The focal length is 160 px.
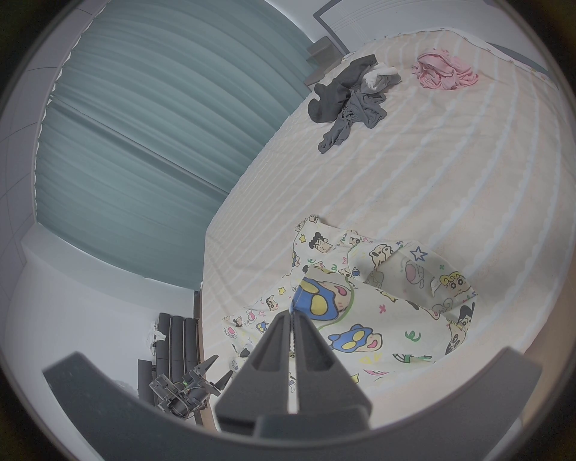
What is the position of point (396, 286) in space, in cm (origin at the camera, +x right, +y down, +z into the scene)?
(17.9, 9.3, 21.6)

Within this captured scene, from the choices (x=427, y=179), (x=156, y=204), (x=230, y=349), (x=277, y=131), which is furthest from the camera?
(x=156, y=204)

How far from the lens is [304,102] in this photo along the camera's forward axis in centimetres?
91.2

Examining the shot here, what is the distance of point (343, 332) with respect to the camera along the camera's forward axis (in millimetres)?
97

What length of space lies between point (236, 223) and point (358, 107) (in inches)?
30.16

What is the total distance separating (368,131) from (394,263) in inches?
15.68

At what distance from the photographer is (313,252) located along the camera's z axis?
355mm

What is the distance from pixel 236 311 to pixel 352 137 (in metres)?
0.716

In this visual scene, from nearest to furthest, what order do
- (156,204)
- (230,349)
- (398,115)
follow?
(398,115), (230,349), (156,204)

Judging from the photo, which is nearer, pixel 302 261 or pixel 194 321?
pixel 302 261

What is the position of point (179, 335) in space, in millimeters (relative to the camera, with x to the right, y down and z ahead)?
(-1357, 1319, 1458)

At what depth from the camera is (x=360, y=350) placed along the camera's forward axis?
0.107 m

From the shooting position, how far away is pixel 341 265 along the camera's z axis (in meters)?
0.293

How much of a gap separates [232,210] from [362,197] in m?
0.846

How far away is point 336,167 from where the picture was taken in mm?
435

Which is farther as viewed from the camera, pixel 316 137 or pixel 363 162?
pixel 316 137

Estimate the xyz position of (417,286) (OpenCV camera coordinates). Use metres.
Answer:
(0.205, 0.088, 0.194)

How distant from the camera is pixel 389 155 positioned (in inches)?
12.38

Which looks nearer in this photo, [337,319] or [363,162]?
[337,319]

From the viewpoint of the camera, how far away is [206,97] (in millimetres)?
908

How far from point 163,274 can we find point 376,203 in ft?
8.055

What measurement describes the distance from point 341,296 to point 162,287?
2532mm

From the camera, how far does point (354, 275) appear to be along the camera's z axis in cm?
26.1
